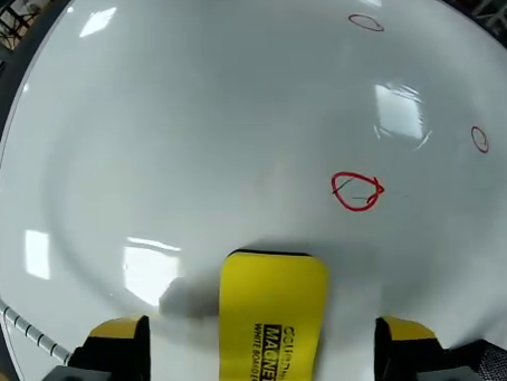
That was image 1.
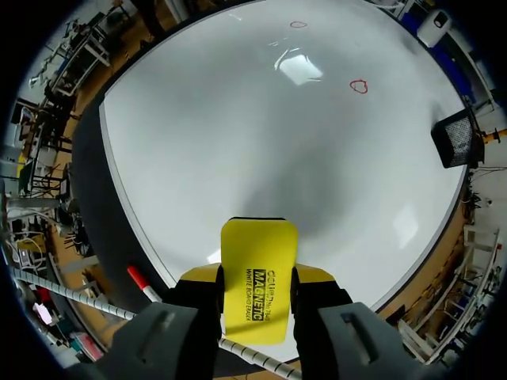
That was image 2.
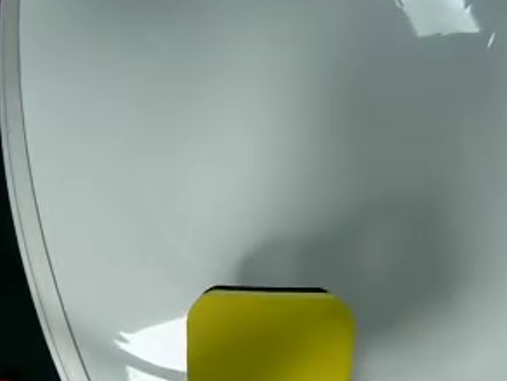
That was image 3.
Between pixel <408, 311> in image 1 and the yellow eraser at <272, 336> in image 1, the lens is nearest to the yellow eraser at <272, 336> in image 1.
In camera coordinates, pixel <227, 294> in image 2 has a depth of 8.9 centimeters.
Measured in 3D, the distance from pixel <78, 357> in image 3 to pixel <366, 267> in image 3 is 14.4 centimeters.
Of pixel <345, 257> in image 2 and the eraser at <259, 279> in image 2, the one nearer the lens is the eraser at <259, 279> in image 2.
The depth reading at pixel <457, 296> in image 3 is 14.7 centimeters.
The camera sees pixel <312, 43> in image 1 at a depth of 14.8 centimeters.
